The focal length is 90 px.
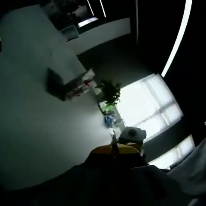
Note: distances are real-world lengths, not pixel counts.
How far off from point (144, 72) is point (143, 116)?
1.459 meters

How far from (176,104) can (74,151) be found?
310.3 cm

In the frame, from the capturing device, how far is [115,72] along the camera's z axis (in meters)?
2.910

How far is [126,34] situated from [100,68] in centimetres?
162.6

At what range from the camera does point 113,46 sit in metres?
3.203

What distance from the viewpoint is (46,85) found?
1.035 feet

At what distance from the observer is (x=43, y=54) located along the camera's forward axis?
1.129 ft

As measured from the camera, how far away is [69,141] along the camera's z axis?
0.309 metres

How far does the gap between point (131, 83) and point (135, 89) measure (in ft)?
0.734

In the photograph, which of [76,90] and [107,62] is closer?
[76,90]

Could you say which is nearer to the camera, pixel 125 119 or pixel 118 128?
pixel 118 128

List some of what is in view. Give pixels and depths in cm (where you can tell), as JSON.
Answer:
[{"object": "skincare bottles", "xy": [85, 82], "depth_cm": 47.0}, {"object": "white desk", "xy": [22, 111]}, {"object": "dark box", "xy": [55, 84], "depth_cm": 39.2}, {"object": "green plant", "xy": [109, 92], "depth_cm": 120.3}]

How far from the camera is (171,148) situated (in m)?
1.883

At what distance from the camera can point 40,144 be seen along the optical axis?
18.2cm

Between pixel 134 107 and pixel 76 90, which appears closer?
pixel 76 90

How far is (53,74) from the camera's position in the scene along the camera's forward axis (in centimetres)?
40.5

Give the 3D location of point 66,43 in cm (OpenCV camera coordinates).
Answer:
(-46.2, -69.4, 85.8)

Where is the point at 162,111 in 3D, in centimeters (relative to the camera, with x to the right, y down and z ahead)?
(174.3, 25.3, 229.3)
